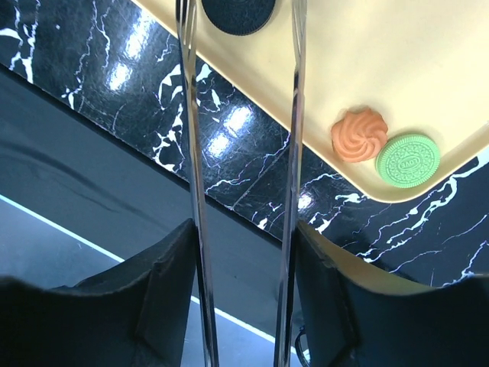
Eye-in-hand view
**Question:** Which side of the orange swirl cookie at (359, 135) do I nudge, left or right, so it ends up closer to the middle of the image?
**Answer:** Right.

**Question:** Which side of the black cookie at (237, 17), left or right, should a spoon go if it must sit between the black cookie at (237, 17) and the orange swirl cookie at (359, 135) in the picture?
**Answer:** Right.

